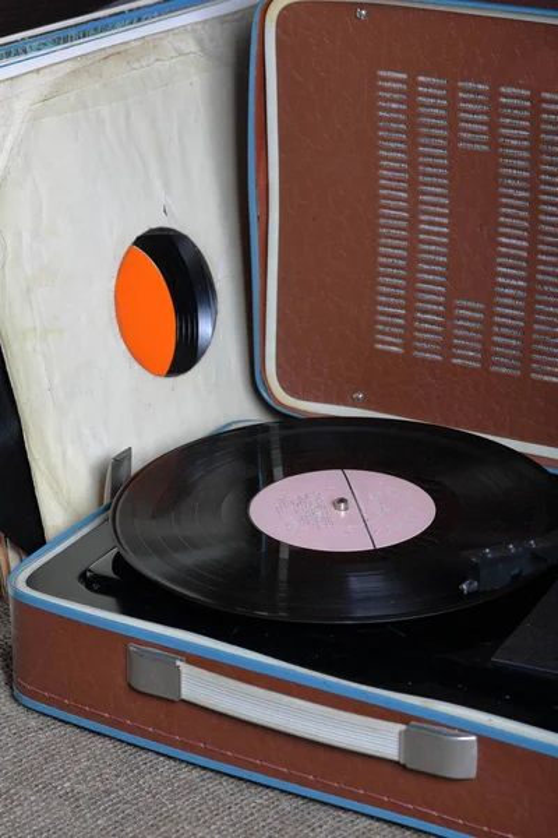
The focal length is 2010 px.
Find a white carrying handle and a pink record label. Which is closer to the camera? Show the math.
White carrying handle: at (306, 717), depth ≈ 98.0 cm
Pink record label: at (342, 510), depth ≈ 108.0 cm
Compare the depths: 98.0 < 108.0
Closer: white carrying handle
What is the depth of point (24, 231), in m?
1.081
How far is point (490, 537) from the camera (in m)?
1.044
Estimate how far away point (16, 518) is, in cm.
112.6
